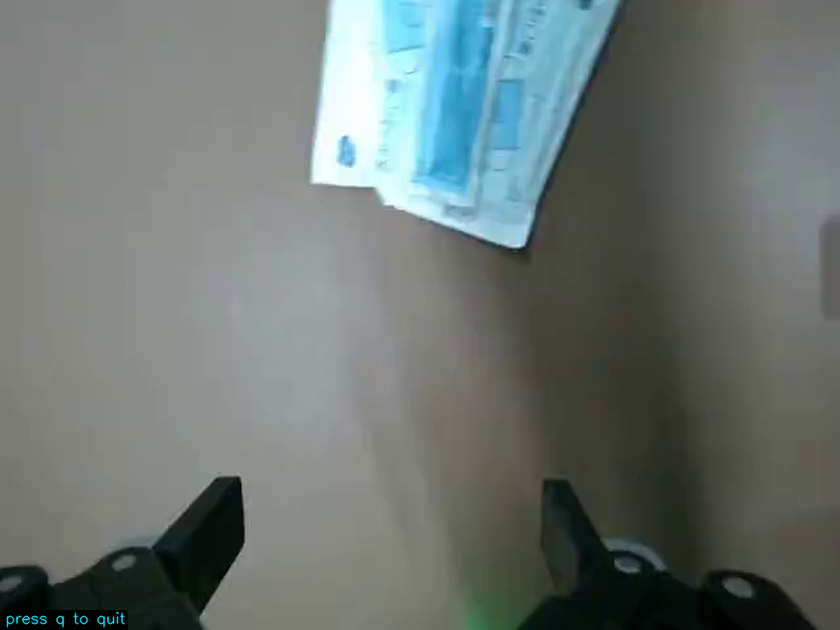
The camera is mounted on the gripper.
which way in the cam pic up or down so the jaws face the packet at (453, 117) up
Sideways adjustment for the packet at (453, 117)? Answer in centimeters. right: 3.0
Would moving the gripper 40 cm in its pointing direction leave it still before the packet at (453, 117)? no
